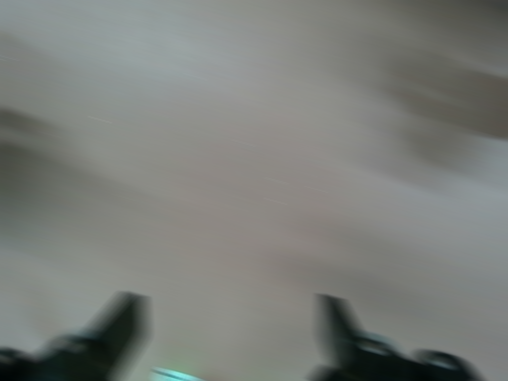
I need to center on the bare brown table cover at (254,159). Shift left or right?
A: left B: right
B
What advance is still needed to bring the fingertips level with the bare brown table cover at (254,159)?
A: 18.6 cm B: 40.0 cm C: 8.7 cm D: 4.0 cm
B
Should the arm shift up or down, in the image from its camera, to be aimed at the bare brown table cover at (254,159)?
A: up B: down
A
